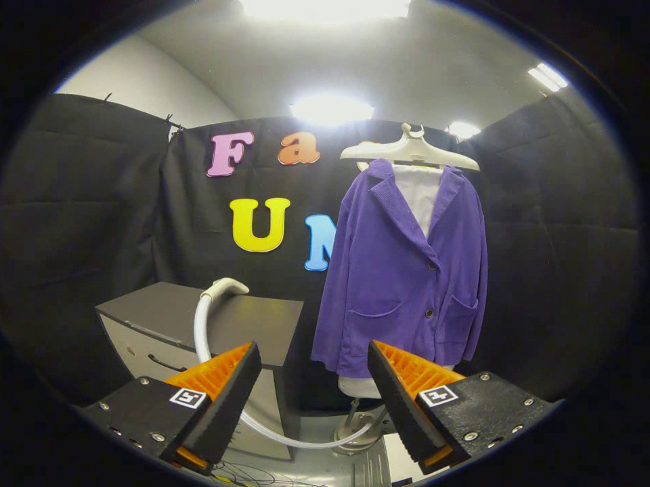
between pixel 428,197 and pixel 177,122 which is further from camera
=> Pixel 177,122
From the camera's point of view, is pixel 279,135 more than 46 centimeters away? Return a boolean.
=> True
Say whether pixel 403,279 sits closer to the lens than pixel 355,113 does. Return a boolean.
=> True
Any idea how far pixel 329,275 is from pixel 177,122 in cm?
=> Roughly 175.2 centimeters
